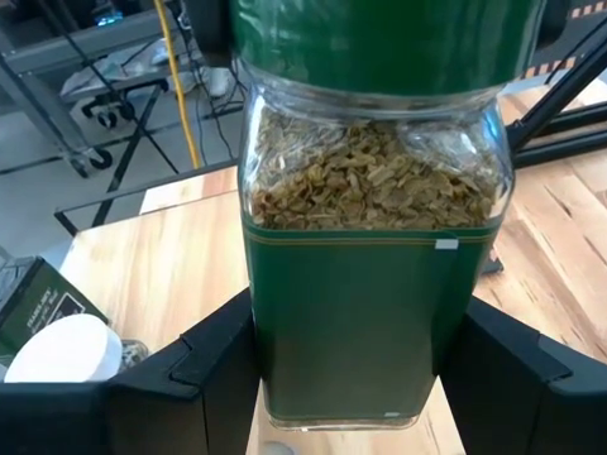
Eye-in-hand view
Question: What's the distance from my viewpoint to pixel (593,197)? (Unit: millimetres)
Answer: 469mm

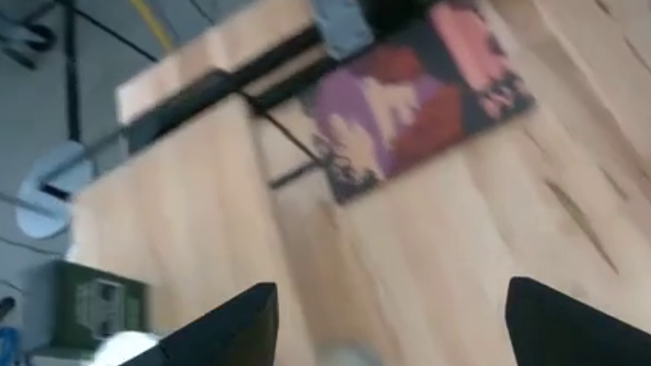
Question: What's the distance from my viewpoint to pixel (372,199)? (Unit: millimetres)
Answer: 501mm

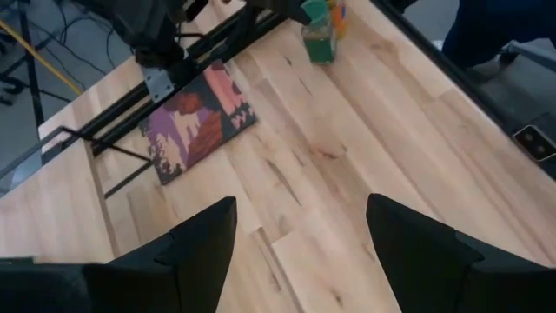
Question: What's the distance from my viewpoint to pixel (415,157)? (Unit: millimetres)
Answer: 404mm

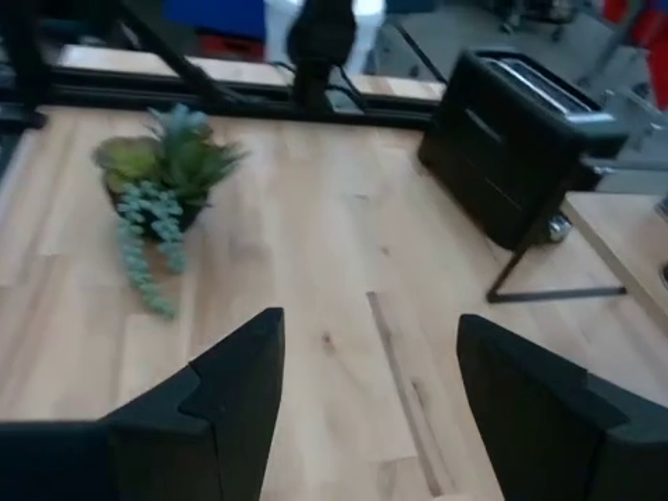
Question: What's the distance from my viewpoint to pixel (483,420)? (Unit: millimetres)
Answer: 93mm

